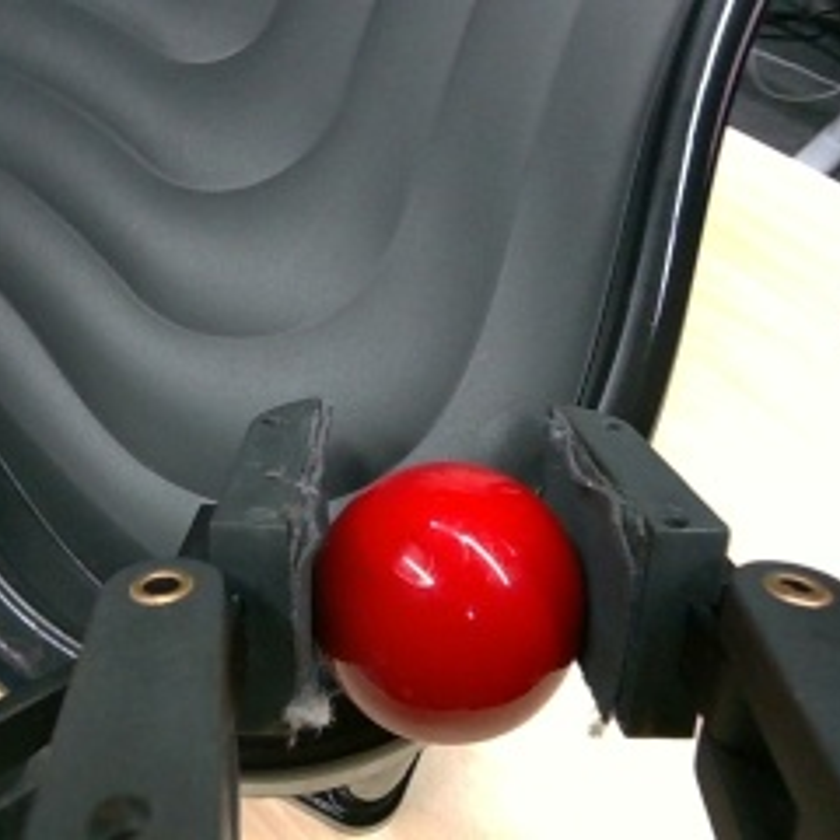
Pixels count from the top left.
Operator: Quick one: is the glossy red ball under 1 cm wide? Answer yes or no.
Robot: no
